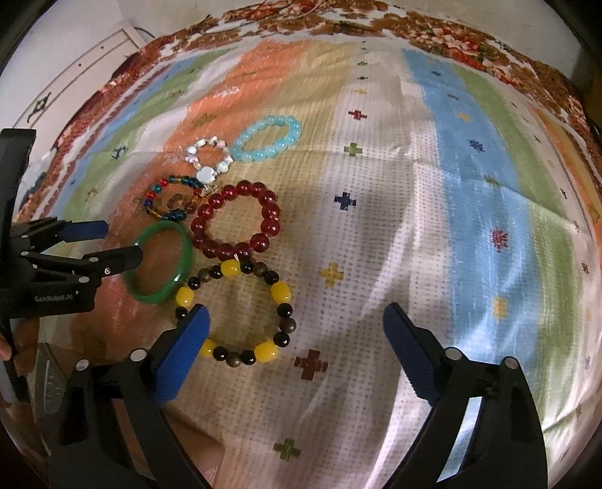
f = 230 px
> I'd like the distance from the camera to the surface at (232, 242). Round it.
approximately 16 cm
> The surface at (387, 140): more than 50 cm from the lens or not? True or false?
false
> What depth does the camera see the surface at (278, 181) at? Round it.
approximately 18 cm
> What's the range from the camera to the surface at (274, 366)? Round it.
approximately 12 cm
